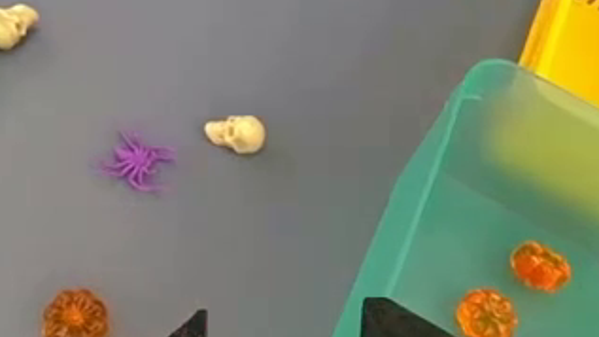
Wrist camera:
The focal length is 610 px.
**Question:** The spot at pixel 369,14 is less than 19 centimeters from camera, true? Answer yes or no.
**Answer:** no

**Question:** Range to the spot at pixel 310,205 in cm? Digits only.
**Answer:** 26.6

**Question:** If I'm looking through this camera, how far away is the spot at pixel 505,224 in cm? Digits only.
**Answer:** 29.2

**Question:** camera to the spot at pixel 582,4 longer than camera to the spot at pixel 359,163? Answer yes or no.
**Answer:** yes

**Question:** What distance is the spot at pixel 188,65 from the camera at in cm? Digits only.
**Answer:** 28.0

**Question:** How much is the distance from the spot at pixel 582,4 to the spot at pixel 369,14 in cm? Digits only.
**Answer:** 13.0

